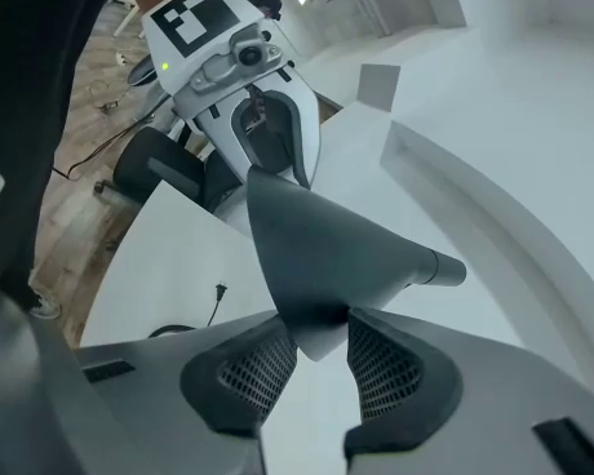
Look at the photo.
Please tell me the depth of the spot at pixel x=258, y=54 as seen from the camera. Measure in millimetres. Measured from the camera, the spot at pixel x=258, y=54 is 107mm away.
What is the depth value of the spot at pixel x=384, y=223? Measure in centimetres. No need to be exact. Looking through the camera, the spot at pixel x=384, y=223 is about 68cm away.
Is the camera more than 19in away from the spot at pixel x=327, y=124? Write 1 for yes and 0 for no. 1
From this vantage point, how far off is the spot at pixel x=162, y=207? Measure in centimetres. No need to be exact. In this image, the depth of the spot at pixel x=162, y=207 is roughly 47cm.
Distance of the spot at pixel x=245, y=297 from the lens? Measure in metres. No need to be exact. Seen from the camera, the spot at pixel x=245, y=297 lies at a depth of 0.57m.
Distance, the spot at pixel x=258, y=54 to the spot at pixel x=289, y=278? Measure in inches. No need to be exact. The spot at pixel x=258, y=54 and the spot at pixel x=289, y=278 are 6in apart.
